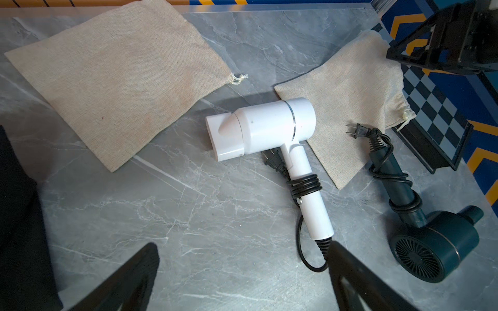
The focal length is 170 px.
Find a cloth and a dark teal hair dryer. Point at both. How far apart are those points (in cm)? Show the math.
Cloth: pixel (125, 70), depth ≈ 26.9 cm
Dark teal hair dryer: pixel (440, 238), depth ≈ 26.2 cm
Gap across the image ≈ 53.4 cm
Depth gap = 26.9 - 26.2 = 0.7 cm
Distance = sqrt(gap across the image^2 + depth gap^2) = sqrt(53.4^2 + 0.7^2) = 53.4 cm
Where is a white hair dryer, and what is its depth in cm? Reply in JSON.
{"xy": [265, 126], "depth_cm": 23.8}
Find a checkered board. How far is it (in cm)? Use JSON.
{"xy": [440, 118], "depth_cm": 38.3}
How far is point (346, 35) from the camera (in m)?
0.446
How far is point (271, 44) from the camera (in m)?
0.372
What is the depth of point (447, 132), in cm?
37.5
